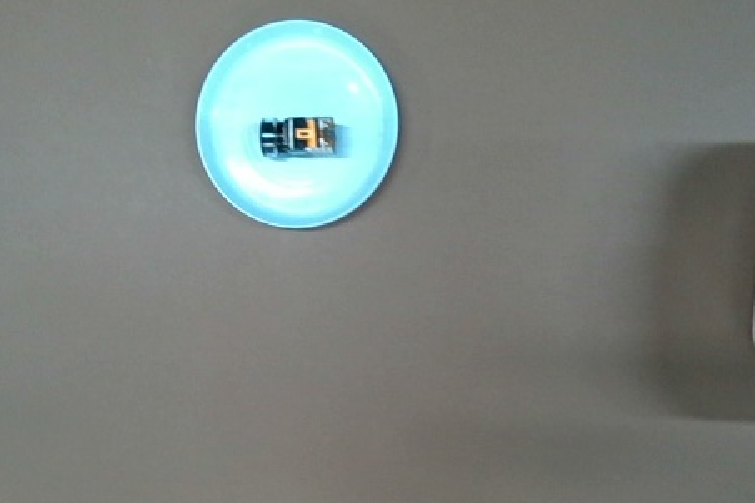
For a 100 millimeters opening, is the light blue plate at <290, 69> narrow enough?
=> No
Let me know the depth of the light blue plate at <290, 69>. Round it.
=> Approximately 0.59 meters
